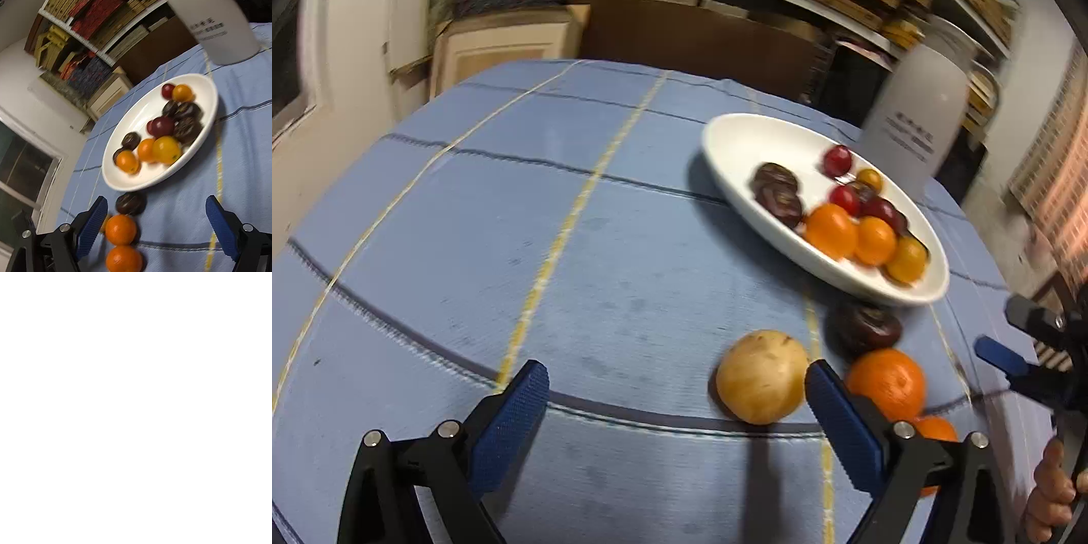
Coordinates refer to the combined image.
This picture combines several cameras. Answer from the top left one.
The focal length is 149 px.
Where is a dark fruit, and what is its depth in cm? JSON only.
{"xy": [130, 203], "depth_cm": 18.9}
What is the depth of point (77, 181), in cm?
47.9
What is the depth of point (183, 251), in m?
0.14
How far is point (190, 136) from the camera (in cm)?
17.9
